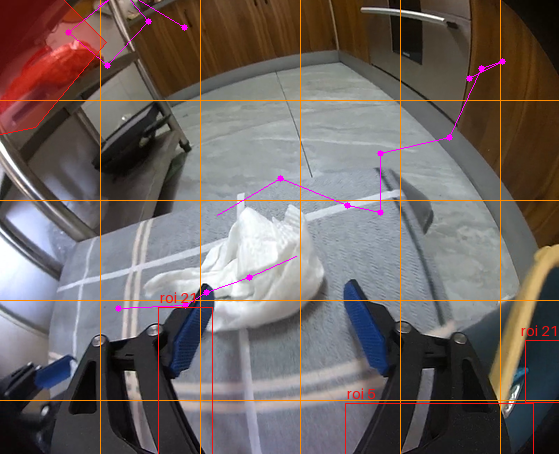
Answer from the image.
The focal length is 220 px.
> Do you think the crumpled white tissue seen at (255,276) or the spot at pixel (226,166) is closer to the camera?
crumpled white tissue seen at (255,276)
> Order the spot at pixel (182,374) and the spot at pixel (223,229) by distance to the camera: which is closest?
spot at pixel (182,374)
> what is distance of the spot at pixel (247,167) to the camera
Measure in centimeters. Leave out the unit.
58.6
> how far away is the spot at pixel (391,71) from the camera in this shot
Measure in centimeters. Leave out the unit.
58.3
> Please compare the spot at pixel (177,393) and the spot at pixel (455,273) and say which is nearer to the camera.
spot at pixel (177,393)
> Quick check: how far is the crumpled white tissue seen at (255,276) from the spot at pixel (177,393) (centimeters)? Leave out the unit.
11.7
